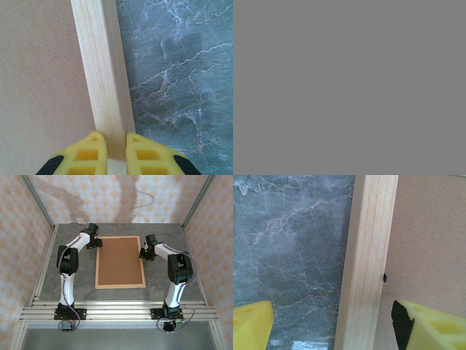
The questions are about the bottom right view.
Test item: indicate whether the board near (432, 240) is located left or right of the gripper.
Right.

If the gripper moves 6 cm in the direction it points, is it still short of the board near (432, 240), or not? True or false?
False.

